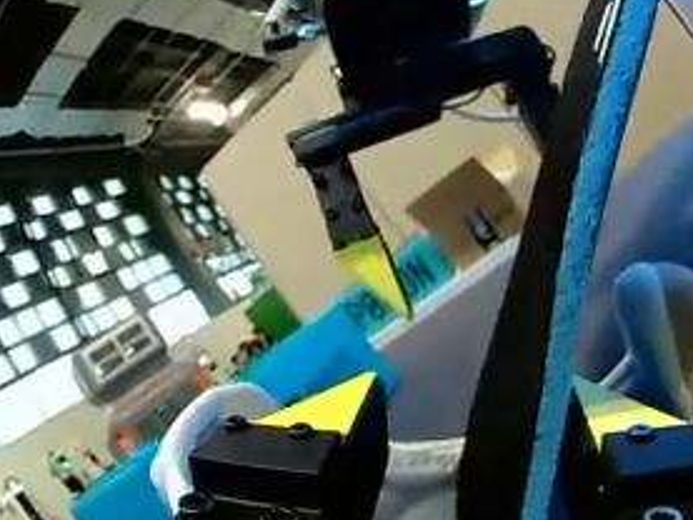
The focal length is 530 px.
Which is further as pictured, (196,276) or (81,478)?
(196,276)

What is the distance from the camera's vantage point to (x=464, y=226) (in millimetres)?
1555

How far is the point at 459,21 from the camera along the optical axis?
22.3 centimetres

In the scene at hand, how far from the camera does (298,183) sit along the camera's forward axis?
2.600 m

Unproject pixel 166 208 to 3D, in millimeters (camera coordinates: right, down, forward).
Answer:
(-3007, -742, 8402)

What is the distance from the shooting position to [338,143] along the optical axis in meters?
0.243

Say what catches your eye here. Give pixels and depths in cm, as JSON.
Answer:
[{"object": "insole", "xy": [591, 193], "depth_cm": 7.5}]

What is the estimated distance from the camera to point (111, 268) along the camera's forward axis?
787.1 cm

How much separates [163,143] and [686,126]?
885.0 centimetres

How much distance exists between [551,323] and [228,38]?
857.2 cm

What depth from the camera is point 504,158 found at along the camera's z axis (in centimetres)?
169.3

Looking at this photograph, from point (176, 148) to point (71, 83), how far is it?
7.475 feet

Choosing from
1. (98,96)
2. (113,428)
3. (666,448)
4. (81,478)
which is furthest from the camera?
(98,96)

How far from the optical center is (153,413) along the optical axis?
2.920 metres

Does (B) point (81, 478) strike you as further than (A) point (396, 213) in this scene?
Yes

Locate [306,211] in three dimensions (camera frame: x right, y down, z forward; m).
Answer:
(-0.201, -0.237, 2.626)

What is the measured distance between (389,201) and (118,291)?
662.1 centimetres

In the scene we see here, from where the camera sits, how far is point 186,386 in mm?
3125
